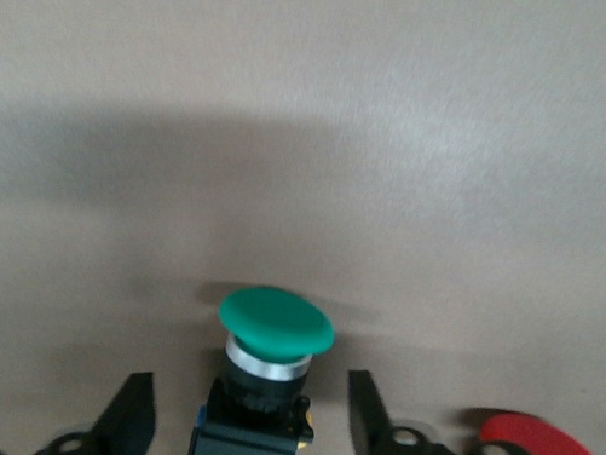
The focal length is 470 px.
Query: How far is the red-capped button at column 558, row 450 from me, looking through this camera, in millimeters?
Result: About 167 mm.
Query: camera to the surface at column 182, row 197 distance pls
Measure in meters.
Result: About 0.163 m from the camera.
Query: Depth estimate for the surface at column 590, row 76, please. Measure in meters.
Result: 0.159 m or so.
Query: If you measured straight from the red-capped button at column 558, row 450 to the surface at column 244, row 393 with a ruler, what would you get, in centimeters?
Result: That's roughly 11.2 cm.
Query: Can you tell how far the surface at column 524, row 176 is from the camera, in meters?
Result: About 0.165 m from the camera.
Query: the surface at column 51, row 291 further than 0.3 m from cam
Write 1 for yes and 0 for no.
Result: 0
